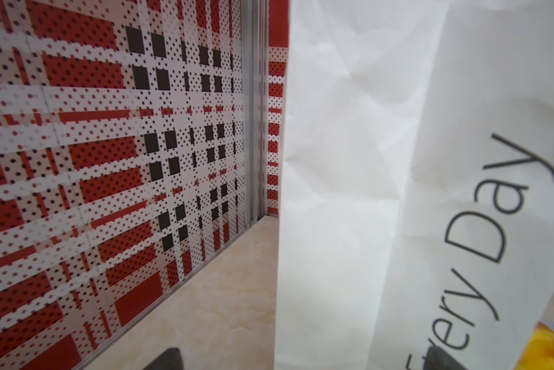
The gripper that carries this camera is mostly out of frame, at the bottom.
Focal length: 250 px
From the fingertips, the distance to the white paper bag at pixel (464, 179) comes to 8cm.
